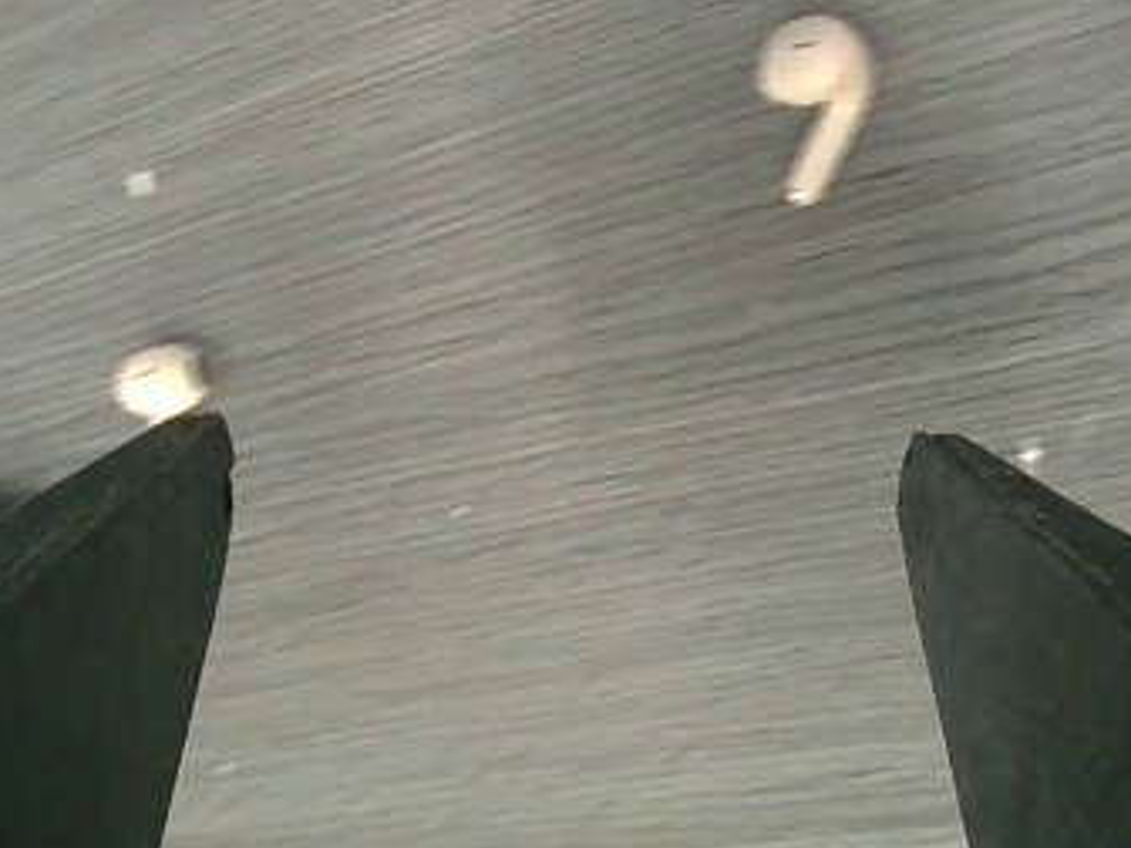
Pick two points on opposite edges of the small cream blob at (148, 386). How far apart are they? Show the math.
True size ≈ 1.8 cm
Endpoints: (117, 397), (203, 369)
Apparent size = √((203 − 117)² + (397 − 369)²) = 90 px
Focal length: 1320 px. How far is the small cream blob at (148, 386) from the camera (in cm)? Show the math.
Distance from the camera = focal length × true size / apparent size = 1320 × 1.8 / 90 = 26.4 cm
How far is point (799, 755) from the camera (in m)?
0.253
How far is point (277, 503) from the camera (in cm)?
28.2
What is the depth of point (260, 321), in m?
0.274
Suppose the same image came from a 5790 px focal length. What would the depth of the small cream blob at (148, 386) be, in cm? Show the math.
Distance from the camera = focal length × true size / apparent size = 5790 × 1.8 / 90 = 115.8 cm
